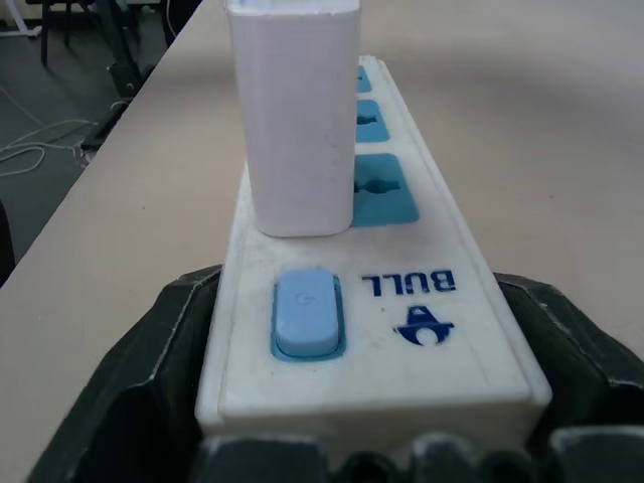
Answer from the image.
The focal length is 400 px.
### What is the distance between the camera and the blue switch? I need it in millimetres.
68 millimetres

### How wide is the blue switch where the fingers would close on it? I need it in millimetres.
11 millimetres

